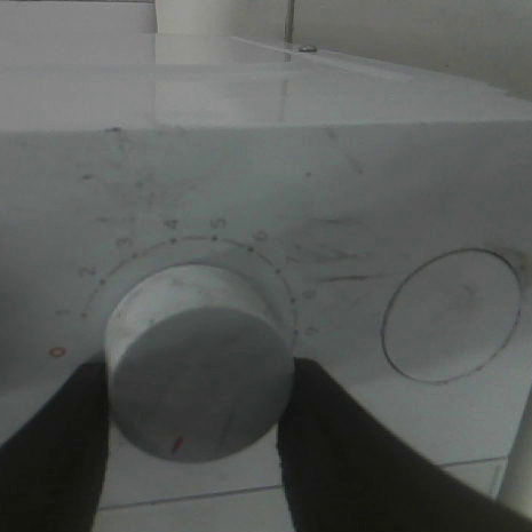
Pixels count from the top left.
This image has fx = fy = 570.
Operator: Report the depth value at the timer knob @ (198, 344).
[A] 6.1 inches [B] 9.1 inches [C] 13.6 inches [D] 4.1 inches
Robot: D
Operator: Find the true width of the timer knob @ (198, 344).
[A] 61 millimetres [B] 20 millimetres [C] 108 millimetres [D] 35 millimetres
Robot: D
